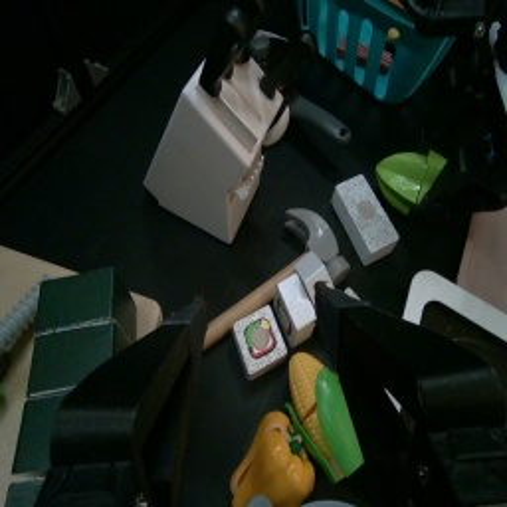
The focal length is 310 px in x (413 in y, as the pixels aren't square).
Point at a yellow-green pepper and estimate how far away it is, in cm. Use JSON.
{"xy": [276, 468], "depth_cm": 21.9}
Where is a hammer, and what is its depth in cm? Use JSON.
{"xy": [309, 228], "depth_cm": 30.7}
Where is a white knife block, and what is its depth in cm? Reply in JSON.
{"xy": [208, 161], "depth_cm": 26.7}
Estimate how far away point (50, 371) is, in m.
0.145
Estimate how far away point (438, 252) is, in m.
0.329
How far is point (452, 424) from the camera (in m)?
0.071
